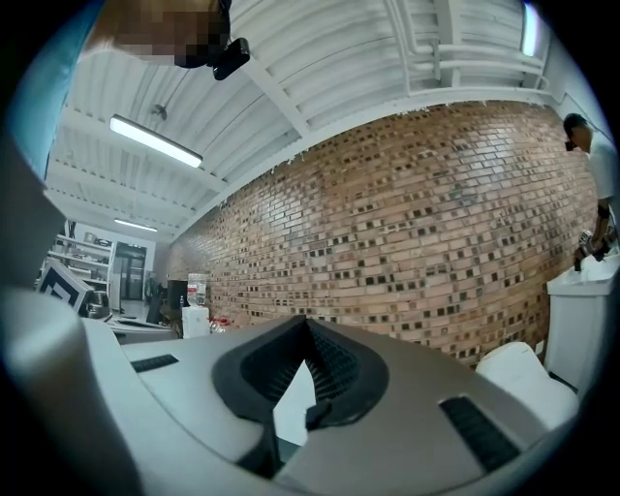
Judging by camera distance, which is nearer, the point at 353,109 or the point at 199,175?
the point at 353,109

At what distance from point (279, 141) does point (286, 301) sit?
6.522ft

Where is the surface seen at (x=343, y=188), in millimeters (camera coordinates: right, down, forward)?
(293, -428, 1112)

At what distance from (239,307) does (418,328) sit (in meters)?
1.628

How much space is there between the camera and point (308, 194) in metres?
1.276

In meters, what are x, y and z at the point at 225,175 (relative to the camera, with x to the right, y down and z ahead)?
(-1.409, -1.146, 2.223)

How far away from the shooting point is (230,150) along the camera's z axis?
1.798 m

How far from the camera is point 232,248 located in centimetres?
172.3

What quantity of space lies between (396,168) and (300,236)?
92.8 centimetres

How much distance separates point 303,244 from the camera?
1196 mm

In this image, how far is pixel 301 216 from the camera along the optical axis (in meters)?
1.265

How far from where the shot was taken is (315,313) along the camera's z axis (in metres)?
1.024

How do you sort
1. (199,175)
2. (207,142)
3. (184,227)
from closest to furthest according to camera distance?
(207,142)
(199,175)
(184,227)

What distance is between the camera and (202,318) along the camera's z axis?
153.2 centimetres

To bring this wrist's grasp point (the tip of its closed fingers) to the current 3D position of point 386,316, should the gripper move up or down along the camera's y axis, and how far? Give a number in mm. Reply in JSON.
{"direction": "down", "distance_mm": 407}

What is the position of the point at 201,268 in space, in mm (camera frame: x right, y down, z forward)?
(-1764, 454, 2145)

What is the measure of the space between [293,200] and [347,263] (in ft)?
2.555

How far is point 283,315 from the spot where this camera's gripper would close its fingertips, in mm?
1215

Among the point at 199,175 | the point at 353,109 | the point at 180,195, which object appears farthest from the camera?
the point at 180,195

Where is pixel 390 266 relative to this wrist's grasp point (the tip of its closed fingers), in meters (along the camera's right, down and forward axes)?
(0.532, 0.103, 0.727)

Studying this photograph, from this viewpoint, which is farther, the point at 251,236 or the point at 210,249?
the point at 210,249

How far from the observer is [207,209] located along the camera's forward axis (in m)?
2.472

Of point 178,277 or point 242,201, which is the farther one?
point 178,277

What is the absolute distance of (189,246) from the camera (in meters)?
2.714

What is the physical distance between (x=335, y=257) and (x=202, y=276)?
6.007 feet

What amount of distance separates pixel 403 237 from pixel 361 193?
17.30 inches

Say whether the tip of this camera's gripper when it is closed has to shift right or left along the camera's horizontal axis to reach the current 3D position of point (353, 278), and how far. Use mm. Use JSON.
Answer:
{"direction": "right", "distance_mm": 319}
